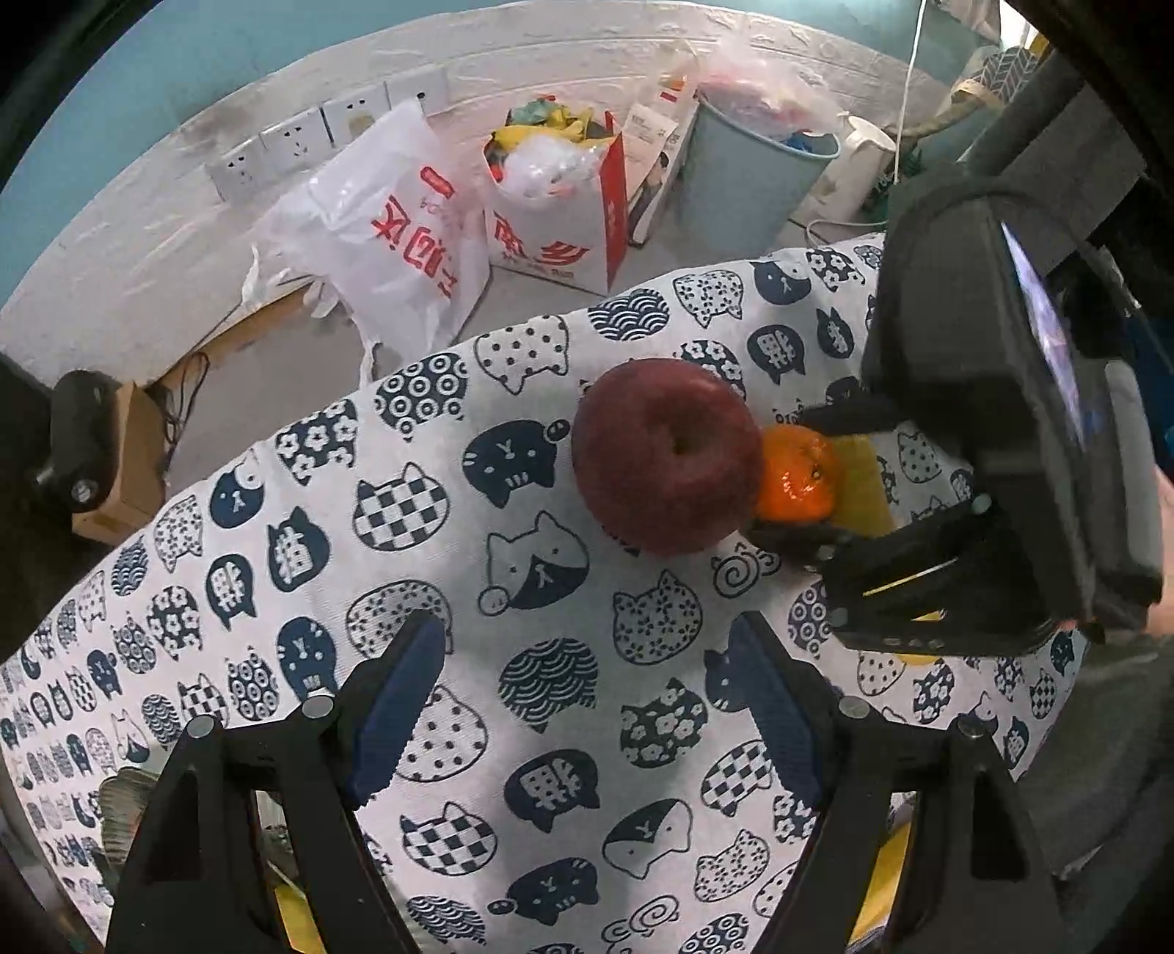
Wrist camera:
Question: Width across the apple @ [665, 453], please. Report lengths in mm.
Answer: approx. 66 mm

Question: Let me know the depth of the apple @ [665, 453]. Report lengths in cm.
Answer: approx. 14.0 cm

